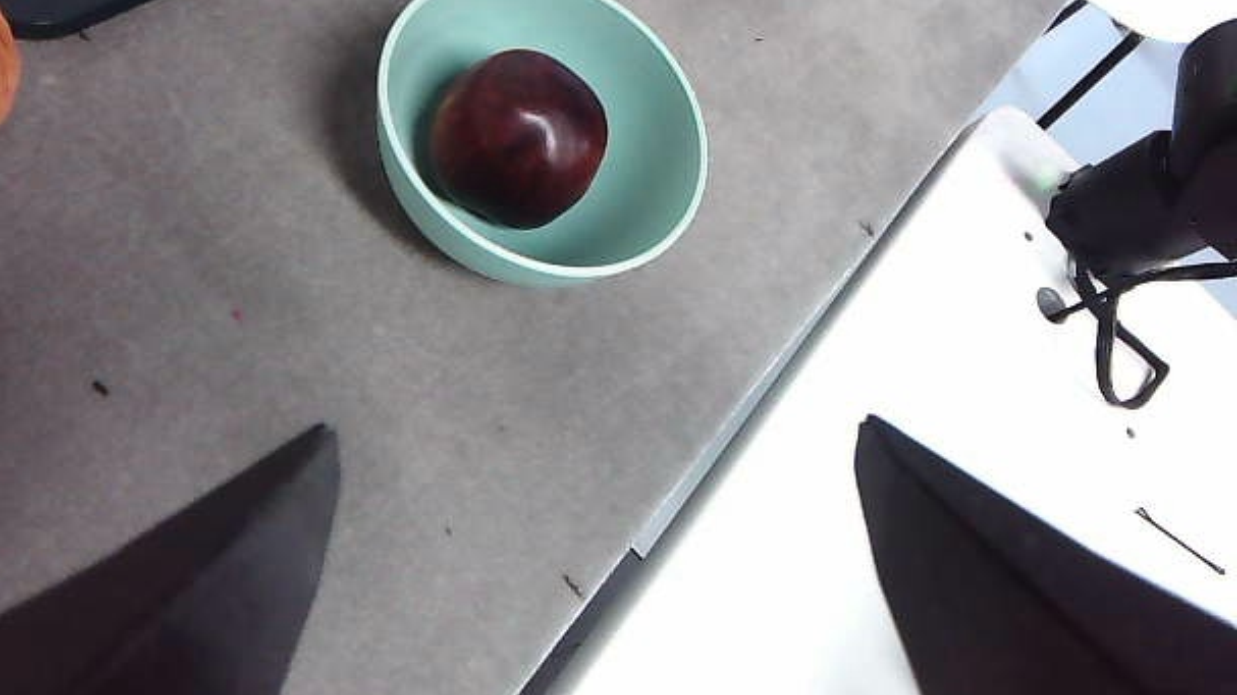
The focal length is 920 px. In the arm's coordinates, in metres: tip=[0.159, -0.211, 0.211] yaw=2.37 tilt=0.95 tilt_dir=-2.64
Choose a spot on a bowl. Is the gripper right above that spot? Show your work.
Bowl: pixel (483, 13)
Going straight down, the gripper lands at: (360, 630)
Offset right in the image ≈ 0.011 m
Offset up in the image ≈ 0.210 m
Image right, in the arm's axes = (cos(yaw), sin(yaw)) = (cos(2.37), sin(2.37)) = (-0.717, 0.697)
Image up, in the arm's axes = (-sin(yaw), cos(yaw)) = (-0.697, -0.717)
Move = offset right * image right + offset up * image up = 0.011 * (-0.717, 0.697) + 0.210 * (-0.697, -0.717) = (-0.154, -0.143) m
New position = tip + move = (0.159, -0.211) + (-0.154, -0.143) = (0.005, -0.354) m
Length of the move = sqrt((-0.154)^2 + (-0.143)^2) = 0.210 m
Lined up (within 0.02 m)? 0.210 >= 0.02, so no
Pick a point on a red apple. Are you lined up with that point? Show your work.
Red apple: pixel (518, 129)
Going straight down, the gripper lands at: (360, 630)
Offset right in the image ≈ 0.021 m
Offset up in the image ≈ 0.146 m
Image right, in the arm's axes = (cos(yaw), sin(yaw)) = (cos(2.37), sin(2.37)) = (-0.717, 0.697)
Image up, in the arm's axes = (-sin(yaw), cos(yaw)) = (-0.697, -0.717)
Move = offset right * image right + offset up * image up = 0.021 * (-0.717, 0.697) + 0.146 * (-0.697, -0.717) = (-0.117, -0.090) m
New position = tip + move = (0.159, -0.211) + (-0.117, -0.090) = (0.042, -0.301) m
Length of the move = sqrt((-0.117)^2 + (-0.090)^2) = 0.148 m
Lined up (within 0.02 m)? 0.148 >= 0.02, so no
